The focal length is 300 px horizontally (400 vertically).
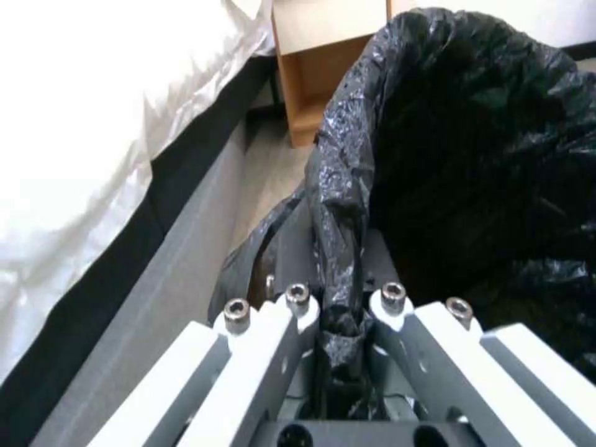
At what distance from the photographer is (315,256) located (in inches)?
4.05

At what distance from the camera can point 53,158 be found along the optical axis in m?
0.323

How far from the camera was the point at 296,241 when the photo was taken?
108 millimetres

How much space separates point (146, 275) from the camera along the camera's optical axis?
1.738 feet

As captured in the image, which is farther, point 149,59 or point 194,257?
point 194,257

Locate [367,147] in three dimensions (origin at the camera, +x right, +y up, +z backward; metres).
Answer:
(0.025, 0.020, -0.106)

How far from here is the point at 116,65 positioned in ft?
1.312

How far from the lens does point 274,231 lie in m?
0.131

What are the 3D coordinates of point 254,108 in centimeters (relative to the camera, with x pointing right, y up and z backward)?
(-20.7, 43.1, -151.7)

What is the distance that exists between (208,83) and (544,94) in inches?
25.92

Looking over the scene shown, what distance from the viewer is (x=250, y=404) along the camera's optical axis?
0.209 feet

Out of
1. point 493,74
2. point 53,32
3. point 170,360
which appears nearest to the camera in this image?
point 170,360

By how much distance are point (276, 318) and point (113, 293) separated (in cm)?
47.8

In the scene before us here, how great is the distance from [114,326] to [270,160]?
816 mm

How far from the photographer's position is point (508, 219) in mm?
185

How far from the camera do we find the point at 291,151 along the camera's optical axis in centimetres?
122.0

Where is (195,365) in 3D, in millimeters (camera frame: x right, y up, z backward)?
(-24, -26, -72)

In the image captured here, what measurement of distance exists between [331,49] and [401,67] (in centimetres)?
132.8

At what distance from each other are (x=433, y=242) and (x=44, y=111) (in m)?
0.389

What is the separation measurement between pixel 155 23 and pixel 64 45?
18.7 cm

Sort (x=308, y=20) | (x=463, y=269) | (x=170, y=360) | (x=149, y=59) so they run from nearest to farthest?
(x=170, y=360), (x=463, y=269), (x=149, y=59), (x=308, y=20)

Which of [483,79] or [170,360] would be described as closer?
[170,360]

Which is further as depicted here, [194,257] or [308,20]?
[308,20]
